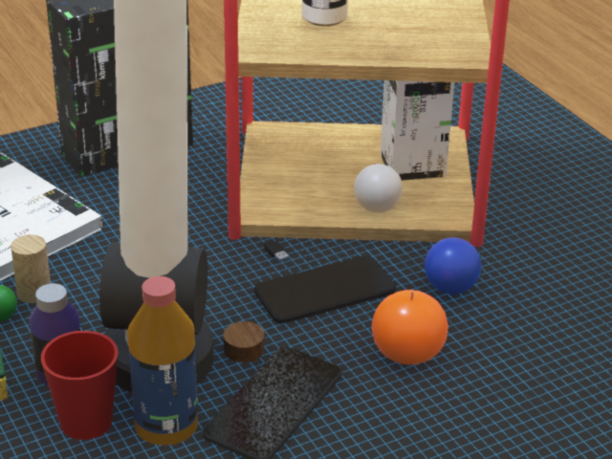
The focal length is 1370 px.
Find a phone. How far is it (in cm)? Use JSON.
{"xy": [324, 289], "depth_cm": 151.6}
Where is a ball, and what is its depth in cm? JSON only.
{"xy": [378, 188], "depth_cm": 158.8}
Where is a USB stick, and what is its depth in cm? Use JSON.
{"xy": [275, 251], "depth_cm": 157.5}
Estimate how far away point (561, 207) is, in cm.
167.3
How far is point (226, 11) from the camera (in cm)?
144.0
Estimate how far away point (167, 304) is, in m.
1.247
